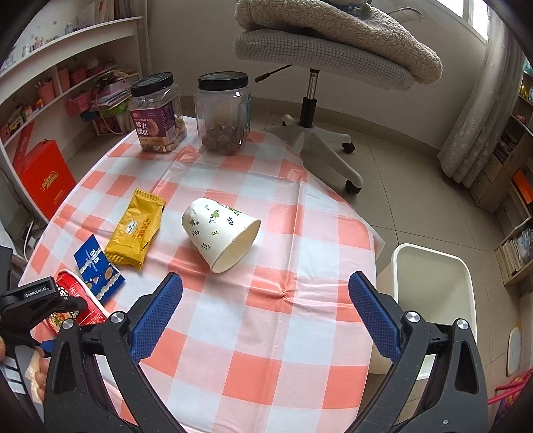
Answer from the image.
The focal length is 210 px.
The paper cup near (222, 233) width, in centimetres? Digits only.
9.6
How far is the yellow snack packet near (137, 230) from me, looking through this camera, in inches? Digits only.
10.7
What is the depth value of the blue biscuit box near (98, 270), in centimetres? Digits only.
20.9
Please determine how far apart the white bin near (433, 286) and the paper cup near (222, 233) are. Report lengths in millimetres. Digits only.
452
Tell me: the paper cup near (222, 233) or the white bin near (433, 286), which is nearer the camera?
paper cup
